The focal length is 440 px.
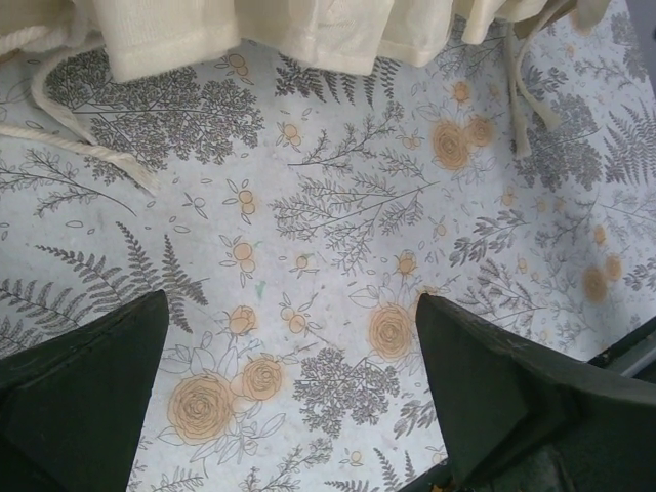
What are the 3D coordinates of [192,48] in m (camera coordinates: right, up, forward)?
(-0.048, 0.069, 0.152)

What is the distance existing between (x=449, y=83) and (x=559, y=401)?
37.6 cm

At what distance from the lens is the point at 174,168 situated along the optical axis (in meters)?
0.270

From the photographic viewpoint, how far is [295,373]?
291mm

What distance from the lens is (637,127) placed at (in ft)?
1.798

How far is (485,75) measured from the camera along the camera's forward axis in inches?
16.76

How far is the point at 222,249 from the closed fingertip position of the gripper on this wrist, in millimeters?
142

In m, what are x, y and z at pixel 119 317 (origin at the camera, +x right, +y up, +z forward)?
(-0.055, -0.019, 0.113)

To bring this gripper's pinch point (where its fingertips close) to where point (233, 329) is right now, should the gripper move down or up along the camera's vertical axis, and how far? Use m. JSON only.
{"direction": "down", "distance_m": 0.032}

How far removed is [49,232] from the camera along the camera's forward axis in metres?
0.231

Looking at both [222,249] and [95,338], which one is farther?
[222,249]

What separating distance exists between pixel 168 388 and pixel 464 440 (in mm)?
192

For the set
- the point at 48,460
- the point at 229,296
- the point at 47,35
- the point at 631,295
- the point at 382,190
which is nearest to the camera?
the point at 48,460

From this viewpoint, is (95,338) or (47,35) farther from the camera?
(47,35)

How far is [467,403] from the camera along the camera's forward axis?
10.8 cm

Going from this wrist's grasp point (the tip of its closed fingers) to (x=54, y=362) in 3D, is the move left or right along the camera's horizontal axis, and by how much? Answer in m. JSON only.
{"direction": "left", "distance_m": 0.042}

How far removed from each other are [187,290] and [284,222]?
80 mm

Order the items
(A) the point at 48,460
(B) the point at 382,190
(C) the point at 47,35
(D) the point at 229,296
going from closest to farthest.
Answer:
(A) the point at 48,460
(C) the point at 47,35
(D) the point at 229,296
(B) the point at 382,190

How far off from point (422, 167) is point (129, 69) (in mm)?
271

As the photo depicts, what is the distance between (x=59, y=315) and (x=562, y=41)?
21.55 inches

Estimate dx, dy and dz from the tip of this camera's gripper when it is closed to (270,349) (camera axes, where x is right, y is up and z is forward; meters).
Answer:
(-0.026, -0.047, 0.136)

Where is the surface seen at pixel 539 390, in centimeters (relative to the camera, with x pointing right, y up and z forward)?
(3.6, -2.5, 7.8)

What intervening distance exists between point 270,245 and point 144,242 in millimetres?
81

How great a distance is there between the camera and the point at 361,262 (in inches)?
12.94

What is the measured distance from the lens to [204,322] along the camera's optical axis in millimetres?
266

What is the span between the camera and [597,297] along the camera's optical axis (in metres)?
0.463

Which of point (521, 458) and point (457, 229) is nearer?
point (521, 458)
